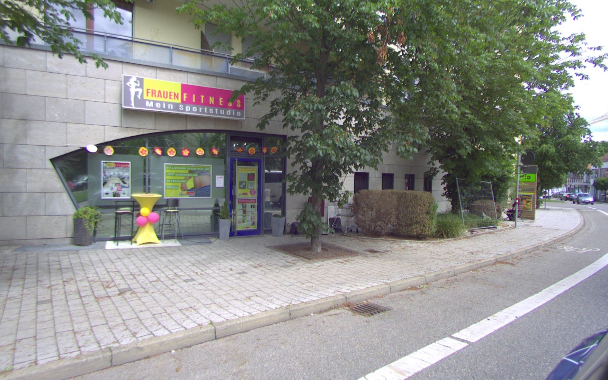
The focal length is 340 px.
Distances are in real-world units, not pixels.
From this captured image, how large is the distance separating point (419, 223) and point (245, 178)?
539cm

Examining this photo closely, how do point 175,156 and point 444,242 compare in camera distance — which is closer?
point 175,156

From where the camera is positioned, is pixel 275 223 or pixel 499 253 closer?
pixel 499 253

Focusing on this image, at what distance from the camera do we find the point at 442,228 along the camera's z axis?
11279 mm

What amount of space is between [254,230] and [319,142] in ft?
15.6

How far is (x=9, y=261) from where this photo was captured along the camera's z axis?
19.8 feet

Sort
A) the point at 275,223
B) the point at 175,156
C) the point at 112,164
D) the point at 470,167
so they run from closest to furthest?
the point at 112,164, the point at 175,156, the point at 275,223, the point at 470,167

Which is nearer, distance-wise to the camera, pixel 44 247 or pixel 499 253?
pixel 44 247

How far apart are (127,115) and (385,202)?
7414mm

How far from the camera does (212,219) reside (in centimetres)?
959

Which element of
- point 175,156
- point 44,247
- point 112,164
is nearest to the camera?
point 44,247

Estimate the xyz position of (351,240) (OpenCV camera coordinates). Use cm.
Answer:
(134, 136, 974)

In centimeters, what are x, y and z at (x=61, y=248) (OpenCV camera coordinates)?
(-512, 120, 719)

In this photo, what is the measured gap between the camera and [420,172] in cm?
1478

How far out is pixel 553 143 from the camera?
28.6 m

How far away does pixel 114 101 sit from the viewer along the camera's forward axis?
8056 millimetres

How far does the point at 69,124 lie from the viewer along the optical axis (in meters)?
7.69

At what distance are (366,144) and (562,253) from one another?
608cm

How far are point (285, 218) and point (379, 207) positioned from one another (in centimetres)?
279

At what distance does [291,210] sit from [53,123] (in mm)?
6303

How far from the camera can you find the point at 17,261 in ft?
20.0

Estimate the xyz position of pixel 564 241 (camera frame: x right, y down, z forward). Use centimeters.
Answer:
(836, 161, 1120)

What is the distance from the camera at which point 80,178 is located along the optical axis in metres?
7.97
